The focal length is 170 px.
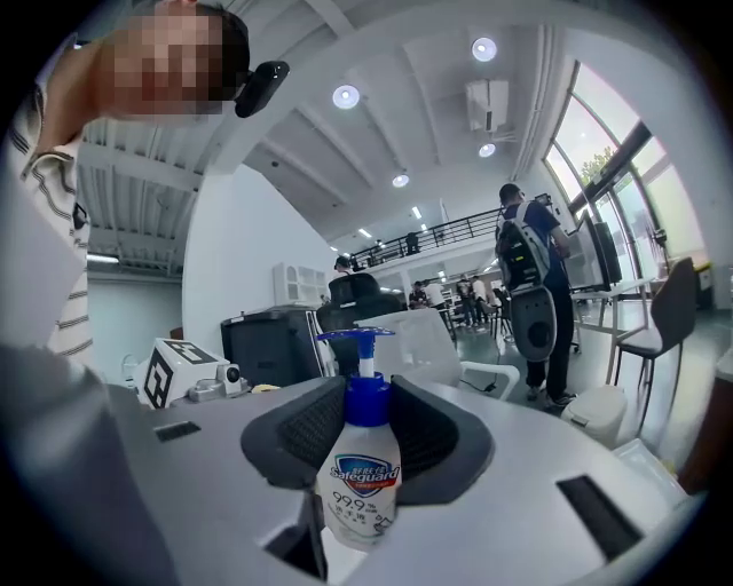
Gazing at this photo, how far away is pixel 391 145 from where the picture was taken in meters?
4.18

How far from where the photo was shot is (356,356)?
0.99 m

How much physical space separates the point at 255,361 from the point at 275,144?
18.710 feet

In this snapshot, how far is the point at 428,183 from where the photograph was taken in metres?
5.25

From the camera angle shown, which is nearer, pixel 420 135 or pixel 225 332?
pixel 225 332

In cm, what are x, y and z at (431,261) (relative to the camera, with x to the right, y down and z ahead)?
(209.8, -104.0, 546.0)

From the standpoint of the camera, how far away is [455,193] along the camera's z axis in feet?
16.49

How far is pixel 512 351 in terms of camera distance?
2.15 meters

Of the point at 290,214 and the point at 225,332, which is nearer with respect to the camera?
the point at 225,332

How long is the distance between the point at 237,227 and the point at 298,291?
4.209 ft

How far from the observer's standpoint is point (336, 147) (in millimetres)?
4186

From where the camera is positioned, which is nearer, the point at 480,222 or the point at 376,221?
the point at 480,222

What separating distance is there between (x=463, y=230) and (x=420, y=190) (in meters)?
2.02

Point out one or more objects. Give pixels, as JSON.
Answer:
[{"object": "upright soap dispenser", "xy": [363, 475]}]

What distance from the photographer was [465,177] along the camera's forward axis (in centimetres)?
477.1

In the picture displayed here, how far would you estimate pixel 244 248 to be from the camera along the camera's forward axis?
2061mm

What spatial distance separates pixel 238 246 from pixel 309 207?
16.217ft

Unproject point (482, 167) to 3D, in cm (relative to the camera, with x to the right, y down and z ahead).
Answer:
(390.2, -425.2, 446.2)
